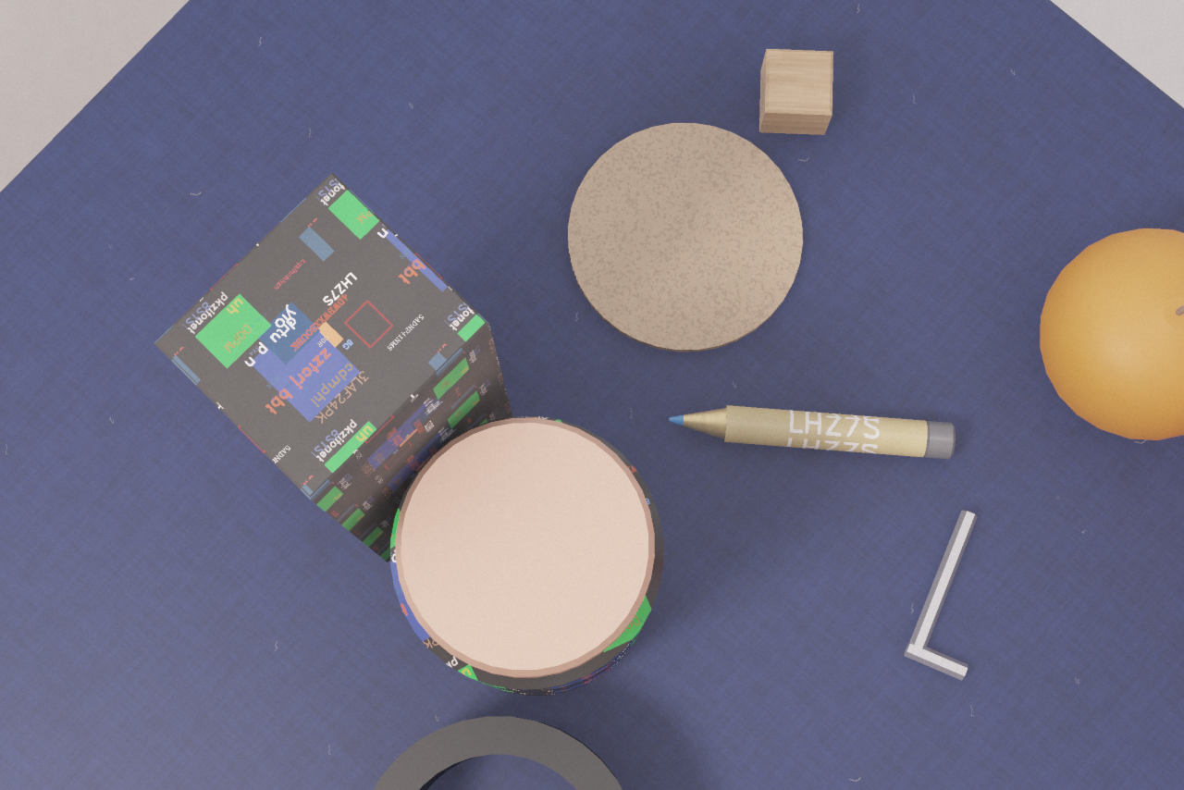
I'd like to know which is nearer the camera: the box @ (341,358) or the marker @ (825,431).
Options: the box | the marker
the box

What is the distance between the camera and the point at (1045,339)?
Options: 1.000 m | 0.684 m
0.684 m

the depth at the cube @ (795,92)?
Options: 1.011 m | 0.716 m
0.716 m

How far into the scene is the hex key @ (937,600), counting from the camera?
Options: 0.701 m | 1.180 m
0.701 m

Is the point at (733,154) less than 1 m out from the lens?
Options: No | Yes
Yes

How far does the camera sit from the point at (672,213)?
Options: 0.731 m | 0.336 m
0.731 m

